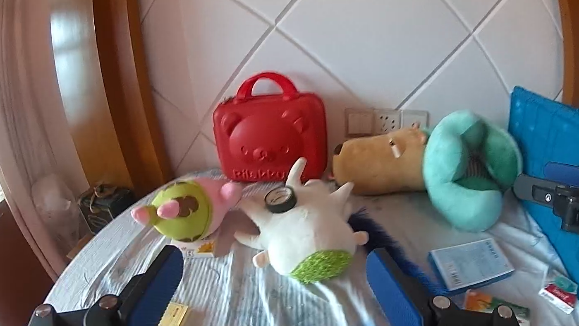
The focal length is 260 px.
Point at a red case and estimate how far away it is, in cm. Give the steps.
Pixel: (271, 143)
Endpoints: (213, 129), (326, 124)
Apparent size = √((326 − 213)² + (129 − 124)²) = 113 px
Physical size ≈ 29.7 cm
Distance = focal length × physical size ÷ apparent size = 260 × 29.7 ÷ 113 = 68.3 cm
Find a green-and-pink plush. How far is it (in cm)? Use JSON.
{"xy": [185, 207], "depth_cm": 42.2}
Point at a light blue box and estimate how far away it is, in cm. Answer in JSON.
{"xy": [469, 266], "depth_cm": 33.8}
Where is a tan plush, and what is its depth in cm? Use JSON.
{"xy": [380, 163], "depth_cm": 55.3}
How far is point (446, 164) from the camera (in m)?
0.423
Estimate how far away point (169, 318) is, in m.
0.341
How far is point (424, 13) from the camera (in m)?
0.508
